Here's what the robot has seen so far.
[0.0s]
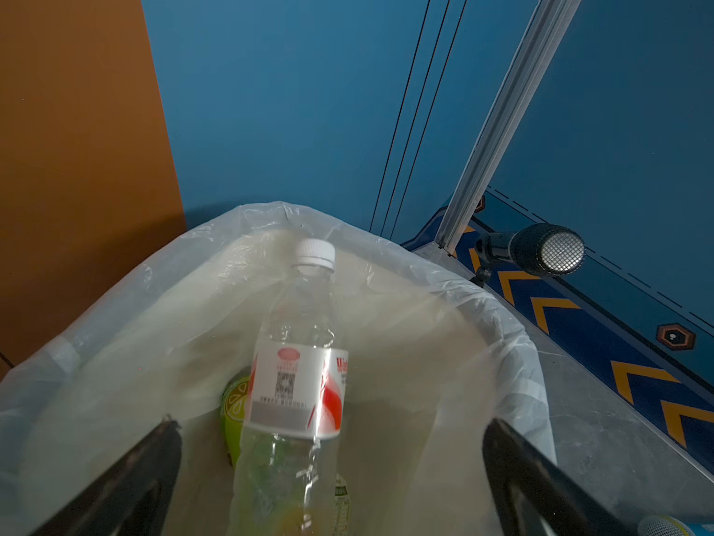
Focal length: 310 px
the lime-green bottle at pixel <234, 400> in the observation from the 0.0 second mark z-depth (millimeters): 314
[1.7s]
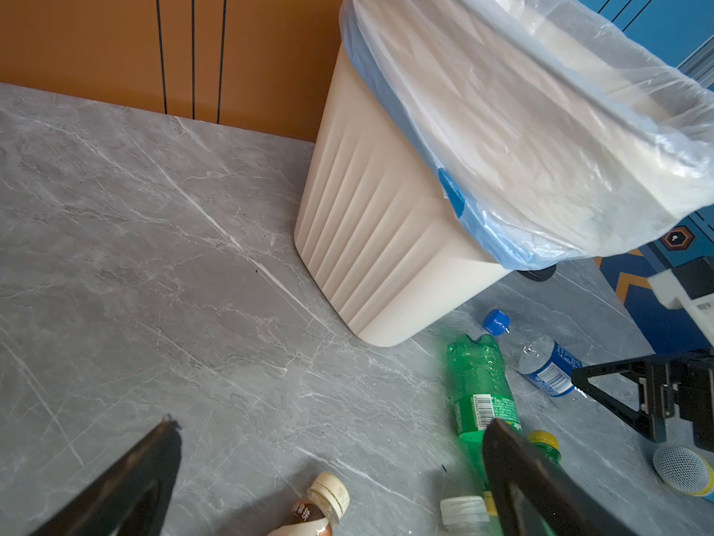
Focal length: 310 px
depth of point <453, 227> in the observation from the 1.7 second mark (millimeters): 210
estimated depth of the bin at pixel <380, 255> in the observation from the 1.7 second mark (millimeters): 275
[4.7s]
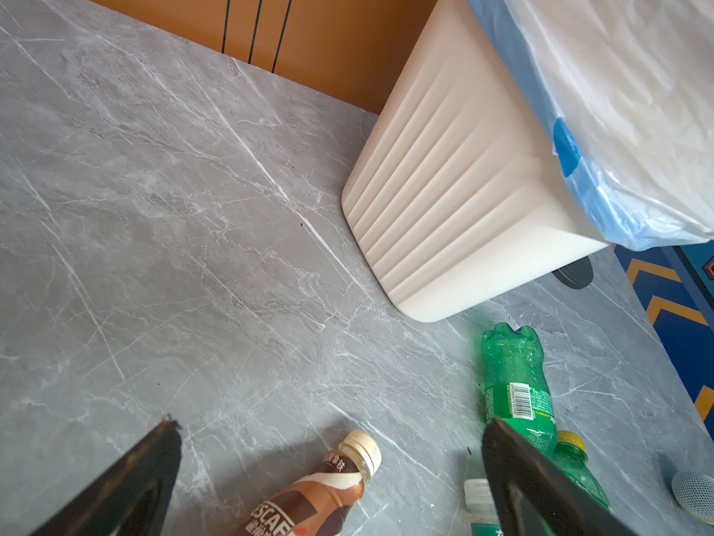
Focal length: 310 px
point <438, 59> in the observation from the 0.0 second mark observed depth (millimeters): 449
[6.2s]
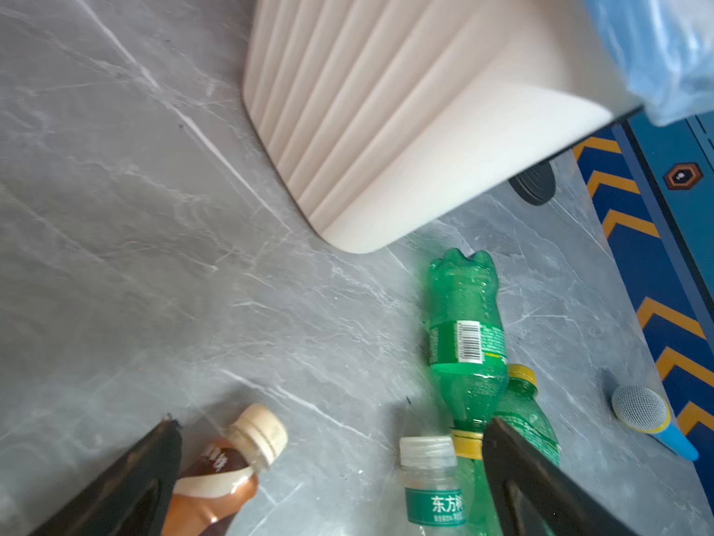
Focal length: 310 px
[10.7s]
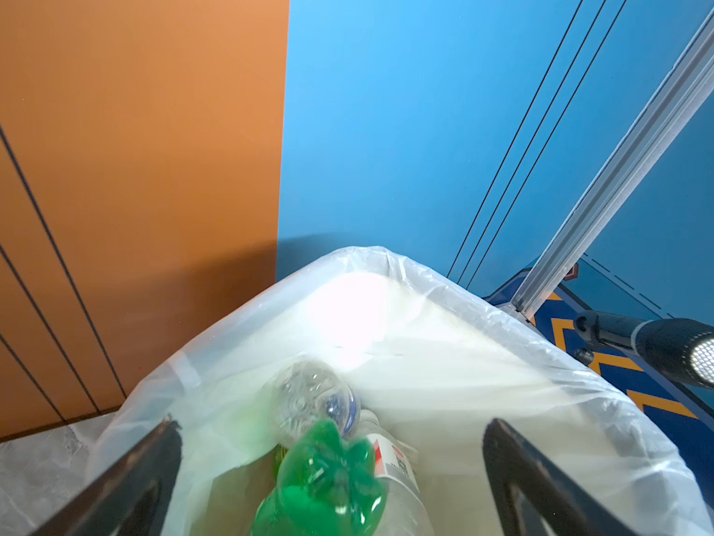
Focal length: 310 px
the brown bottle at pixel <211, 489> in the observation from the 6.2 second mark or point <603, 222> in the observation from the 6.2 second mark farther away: point <603, 222> in the observation from the 6.2 second mark
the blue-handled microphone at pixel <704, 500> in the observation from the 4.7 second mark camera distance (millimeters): 422
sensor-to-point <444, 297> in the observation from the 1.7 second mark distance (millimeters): 264
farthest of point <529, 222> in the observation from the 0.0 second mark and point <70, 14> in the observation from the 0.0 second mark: point <529, 222> in the observation from the 0.0 second mark
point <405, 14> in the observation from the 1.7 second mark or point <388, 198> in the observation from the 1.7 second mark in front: point <405, 14> in the observation from the 1.7 second mark
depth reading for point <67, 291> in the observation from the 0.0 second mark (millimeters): 308
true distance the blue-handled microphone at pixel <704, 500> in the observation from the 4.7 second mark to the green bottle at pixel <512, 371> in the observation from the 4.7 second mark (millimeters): 311
